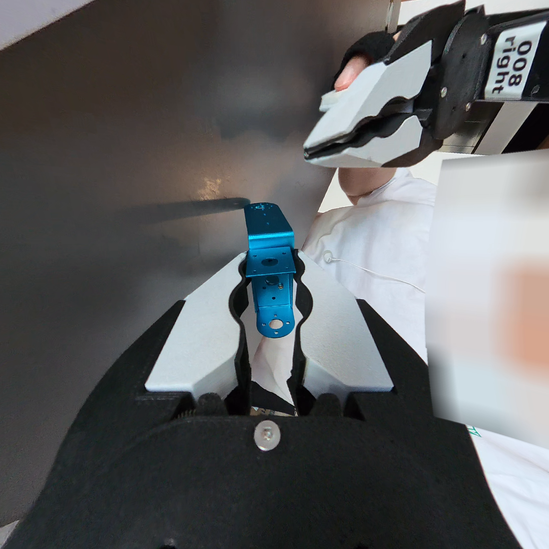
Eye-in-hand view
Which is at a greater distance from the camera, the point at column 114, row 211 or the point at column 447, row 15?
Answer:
The point at column 447, row 15.
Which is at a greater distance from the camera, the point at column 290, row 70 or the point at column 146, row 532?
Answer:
The point at column 290, row 70.
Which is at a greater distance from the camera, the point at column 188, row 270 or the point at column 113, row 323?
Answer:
The point at column 188, row 270.
